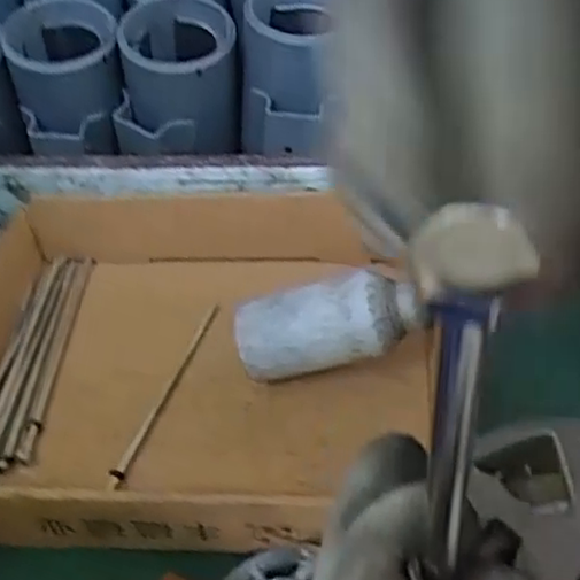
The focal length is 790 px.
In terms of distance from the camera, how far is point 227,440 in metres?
0.476

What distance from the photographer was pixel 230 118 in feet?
1.885

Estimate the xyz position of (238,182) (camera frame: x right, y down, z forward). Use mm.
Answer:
(-36, -76, 557)

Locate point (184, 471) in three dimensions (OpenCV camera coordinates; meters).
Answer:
(-0.062, 0.106, 0.459)

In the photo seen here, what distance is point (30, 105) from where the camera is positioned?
58.2cm

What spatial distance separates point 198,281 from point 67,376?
12.2cm

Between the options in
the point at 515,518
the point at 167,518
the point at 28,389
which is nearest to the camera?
the point at 515,518

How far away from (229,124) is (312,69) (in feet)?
0.253

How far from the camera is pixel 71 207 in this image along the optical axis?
0.569 meters

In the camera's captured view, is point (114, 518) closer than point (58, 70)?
Yes

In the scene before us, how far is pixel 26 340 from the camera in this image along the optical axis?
1.690 feet

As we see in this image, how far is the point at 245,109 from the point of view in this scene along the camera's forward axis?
1.903 ft

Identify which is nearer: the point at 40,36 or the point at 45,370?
the point at 45,370

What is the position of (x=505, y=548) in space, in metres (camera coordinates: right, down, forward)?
(0.041, 0.049, 0.150)

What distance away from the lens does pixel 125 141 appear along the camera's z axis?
1.872ft

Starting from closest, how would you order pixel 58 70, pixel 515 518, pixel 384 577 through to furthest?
pixel 384 577 < pixel 515 518 < pixel 58 70

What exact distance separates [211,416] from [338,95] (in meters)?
0.232

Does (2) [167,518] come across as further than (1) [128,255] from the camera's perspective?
No

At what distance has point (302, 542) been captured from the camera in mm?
401

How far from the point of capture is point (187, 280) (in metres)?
0.577

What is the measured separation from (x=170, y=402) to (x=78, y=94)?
0.789 feet

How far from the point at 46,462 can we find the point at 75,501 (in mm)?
84

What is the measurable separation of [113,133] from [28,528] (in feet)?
0.942
